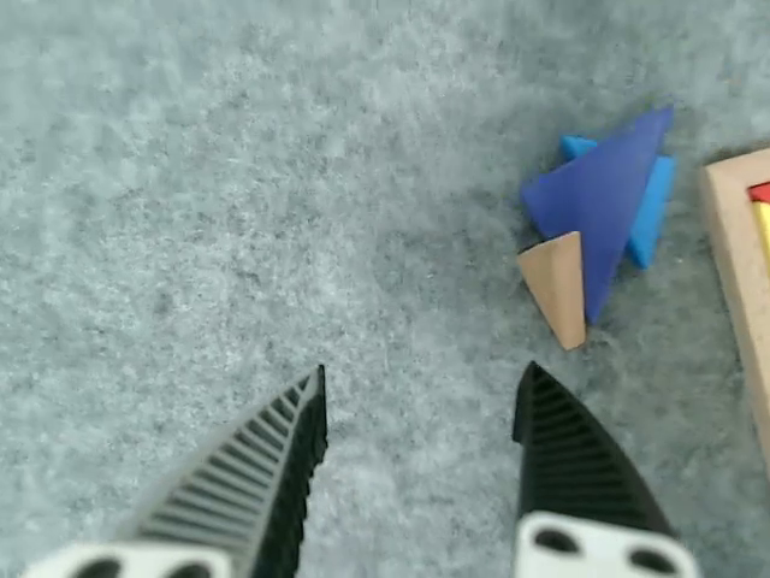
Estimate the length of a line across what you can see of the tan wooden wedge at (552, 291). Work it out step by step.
True size ~ 1.6 cm
Edge pixels: (531, 292), (583, 290)
Size in pixels = sqrt((583 - 531)**2 + (292 - 290)**2) = 52 px
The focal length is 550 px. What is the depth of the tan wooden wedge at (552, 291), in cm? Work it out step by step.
Distance = focal length * true size / size in pixels = 550 * 1.6 / 52 = 16.9 cm
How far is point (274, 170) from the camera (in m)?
0.168
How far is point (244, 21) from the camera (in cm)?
16.6
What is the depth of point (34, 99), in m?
0.170
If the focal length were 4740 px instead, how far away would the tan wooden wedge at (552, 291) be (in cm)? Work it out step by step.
Distance = focal length * true size / size in pixels = 4740 * 1.6 / 52 = 145.8 cm
